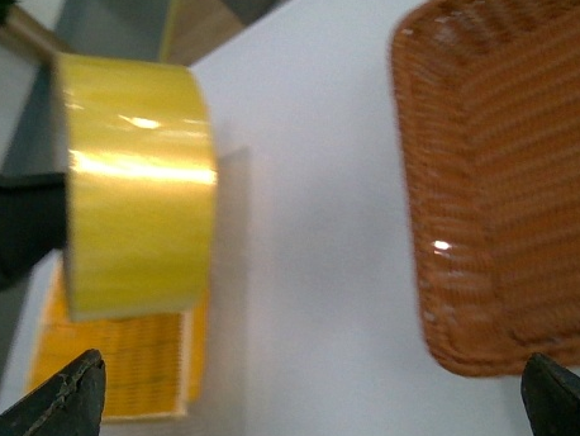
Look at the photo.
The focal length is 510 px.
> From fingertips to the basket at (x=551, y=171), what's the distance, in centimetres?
around 34.8 cm
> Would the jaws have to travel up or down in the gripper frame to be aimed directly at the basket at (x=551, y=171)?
down
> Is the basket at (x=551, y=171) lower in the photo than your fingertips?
no
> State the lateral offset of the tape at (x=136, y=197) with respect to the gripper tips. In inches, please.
2.2 in left
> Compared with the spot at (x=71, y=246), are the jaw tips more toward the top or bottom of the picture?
bottom
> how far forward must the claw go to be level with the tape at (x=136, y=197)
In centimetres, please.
around 8.8 cm
